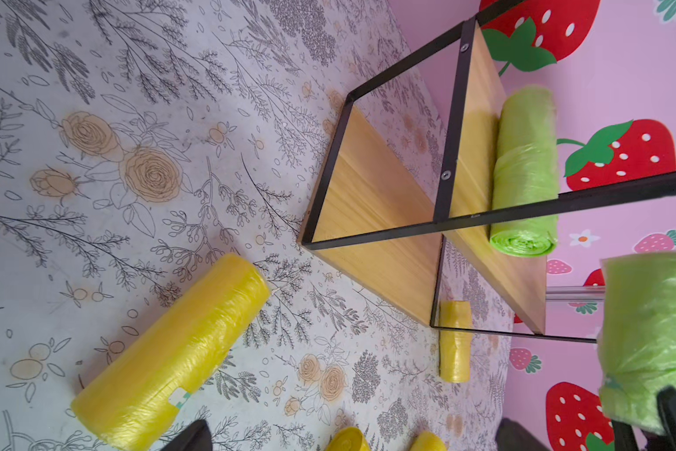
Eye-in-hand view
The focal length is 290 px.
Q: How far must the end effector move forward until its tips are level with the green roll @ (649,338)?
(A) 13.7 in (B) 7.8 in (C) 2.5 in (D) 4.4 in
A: (D)
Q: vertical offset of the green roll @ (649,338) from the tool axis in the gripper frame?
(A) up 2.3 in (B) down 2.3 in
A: (B)
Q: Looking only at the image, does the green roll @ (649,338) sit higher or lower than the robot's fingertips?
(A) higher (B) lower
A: (A)
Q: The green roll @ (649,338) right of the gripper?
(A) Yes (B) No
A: (A)
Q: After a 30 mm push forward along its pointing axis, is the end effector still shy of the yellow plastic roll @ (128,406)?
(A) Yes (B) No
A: (A)
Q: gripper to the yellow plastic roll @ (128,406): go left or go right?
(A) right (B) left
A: (B)
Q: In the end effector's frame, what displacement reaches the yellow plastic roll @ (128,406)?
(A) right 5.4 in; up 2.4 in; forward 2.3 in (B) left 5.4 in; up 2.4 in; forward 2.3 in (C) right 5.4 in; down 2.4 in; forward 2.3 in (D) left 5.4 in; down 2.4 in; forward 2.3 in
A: (D)
